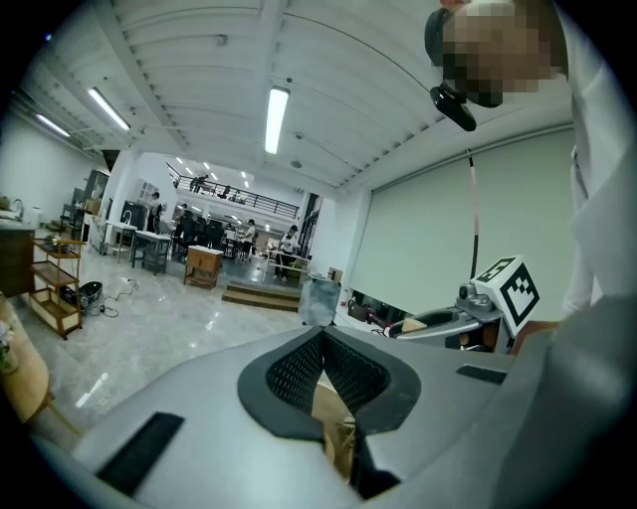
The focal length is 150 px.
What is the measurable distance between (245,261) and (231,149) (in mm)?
3463

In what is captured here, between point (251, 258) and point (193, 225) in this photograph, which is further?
point (251, 258)

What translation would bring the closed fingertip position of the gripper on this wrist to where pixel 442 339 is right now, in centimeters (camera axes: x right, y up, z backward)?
(12.9, -4.3, -1.6)

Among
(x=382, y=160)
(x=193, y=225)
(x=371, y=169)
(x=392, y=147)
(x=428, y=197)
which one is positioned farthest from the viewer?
(x=193, y=225)

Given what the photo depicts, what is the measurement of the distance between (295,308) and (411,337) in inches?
111.11

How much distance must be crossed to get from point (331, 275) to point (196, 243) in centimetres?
340.4

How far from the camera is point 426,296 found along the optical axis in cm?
133.1

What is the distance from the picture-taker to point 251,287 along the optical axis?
2.827 m

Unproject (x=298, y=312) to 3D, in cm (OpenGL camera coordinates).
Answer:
(-40.6, -112.7, -269.9)

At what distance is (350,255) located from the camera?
98.66 inches

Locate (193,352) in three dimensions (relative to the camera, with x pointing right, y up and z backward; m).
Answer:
(-1.144, -0.907, -0.975)

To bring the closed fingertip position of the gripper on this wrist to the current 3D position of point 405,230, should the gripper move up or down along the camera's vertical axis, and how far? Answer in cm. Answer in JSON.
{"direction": "up", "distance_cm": 34.5}

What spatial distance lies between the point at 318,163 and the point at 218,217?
13.435 ft

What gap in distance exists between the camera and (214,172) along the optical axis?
3.982 metres

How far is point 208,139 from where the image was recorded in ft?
6.890

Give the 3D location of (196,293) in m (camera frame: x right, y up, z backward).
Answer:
(-2.105, -0.702, -2.108)

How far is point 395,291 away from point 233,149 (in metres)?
3.788

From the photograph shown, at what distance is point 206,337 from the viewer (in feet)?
4.095

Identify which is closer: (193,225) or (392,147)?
(392,147)

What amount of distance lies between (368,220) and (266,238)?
3701 mm

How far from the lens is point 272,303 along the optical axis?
2595 mm

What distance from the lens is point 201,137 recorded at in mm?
2026

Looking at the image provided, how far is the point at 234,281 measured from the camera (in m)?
2.804

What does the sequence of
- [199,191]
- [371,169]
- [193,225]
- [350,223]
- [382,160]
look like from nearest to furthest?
[382,160]
[371,169]
[350,223]
[193,225]
[199,191]

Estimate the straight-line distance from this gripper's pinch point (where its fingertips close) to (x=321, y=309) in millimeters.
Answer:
2408

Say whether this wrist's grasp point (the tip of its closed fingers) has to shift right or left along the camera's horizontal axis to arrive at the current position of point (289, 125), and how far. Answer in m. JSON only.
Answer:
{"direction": "left", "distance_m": 0.443}
